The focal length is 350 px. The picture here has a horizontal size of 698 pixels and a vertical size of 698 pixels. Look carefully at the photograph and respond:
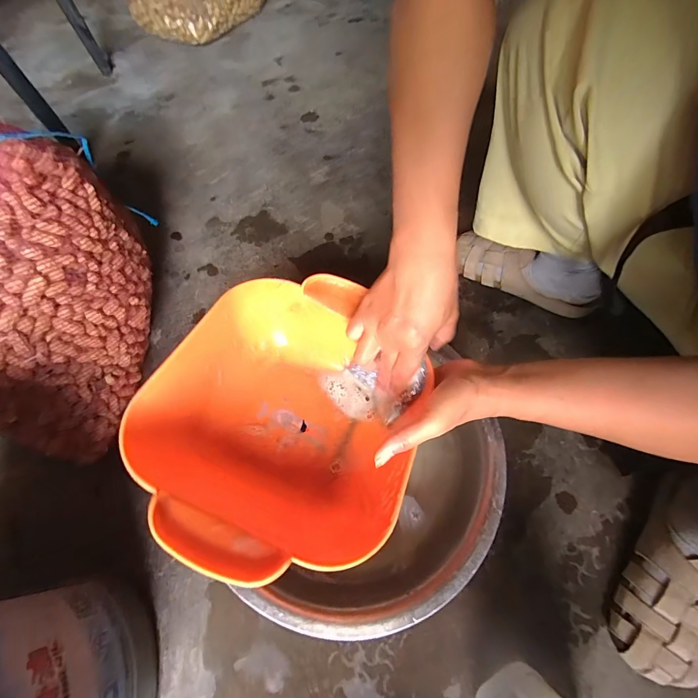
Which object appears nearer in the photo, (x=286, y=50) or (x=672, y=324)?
(x=672, y=324)

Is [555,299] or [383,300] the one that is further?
[555,299]

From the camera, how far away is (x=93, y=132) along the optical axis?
2.653 feet

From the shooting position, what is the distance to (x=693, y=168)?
0.265m

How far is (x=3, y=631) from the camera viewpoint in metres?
0.279

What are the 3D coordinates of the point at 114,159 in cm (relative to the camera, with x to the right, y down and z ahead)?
(-50.7, -40.9, 76.1)

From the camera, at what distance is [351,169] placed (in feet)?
2.440

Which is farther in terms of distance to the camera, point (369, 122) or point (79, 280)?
point (369, 122)

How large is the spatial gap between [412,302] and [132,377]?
1.353ft

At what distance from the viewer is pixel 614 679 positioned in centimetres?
38.4

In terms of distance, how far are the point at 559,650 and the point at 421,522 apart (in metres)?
0.204

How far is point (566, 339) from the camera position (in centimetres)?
55.8

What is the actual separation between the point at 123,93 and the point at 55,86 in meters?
0.173

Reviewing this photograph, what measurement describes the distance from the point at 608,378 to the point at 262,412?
31.6 centimetres

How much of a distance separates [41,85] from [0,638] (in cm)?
117.4

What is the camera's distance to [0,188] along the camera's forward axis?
34.7 centimetres

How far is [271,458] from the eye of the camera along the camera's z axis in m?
0.349

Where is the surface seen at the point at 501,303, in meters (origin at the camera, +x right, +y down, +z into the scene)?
(0.257, -0.077, 0.592)

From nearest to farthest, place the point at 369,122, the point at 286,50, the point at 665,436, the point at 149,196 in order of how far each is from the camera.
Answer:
1. the point at 665,436
2. the point at 149,196
3. the point at 369,122
4. the point at 286,50

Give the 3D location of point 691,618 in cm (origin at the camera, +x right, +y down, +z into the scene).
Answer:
(34.9, 27.4, 35.9)

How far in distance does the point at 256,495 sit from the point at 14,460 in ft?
1.411

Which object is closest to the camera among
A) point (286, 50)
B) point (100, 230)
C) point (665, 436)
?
point (665, 436)

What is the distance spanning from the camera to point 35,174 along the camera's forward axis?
375mm
